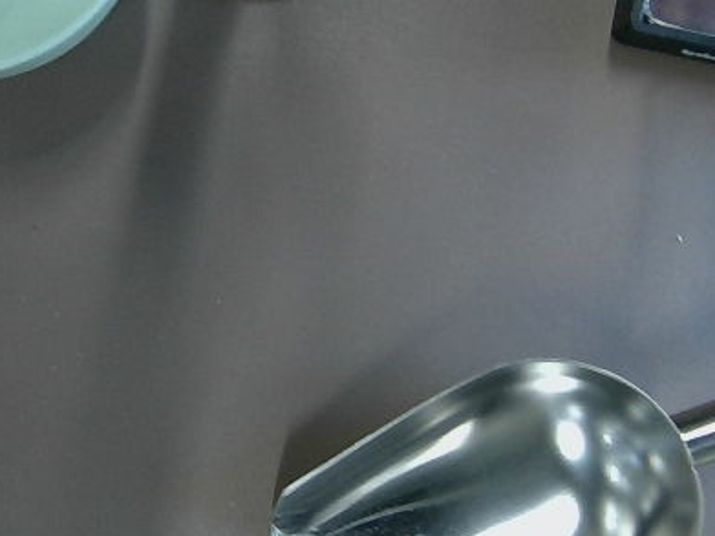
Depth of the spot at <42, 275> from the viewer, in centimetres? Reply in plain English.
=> The estimated depth of the spot at <42, 275> from the camera is 31.9 cm.
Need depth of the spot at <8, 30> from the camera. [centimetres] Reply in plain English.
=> In this image, the depth of the spot at <8, 30> is roughly 31.3 cm.
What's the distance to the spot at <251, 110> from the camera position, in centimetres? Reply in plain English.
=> The range from the camera to the spot at <251, 110> is 33.3 cm.
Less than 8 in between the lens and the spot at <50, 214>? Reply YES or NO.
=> NO
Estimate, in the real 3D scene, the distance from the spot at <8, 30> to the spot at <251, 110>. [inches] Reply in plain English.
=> A straight line from the spot at <8, 30> to the spot at <251, 110> would be 3.9 in long.
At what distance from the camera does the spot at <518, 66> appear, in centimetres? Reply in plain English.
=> The depth of the spot at <518, 66> is 34.7 cm.
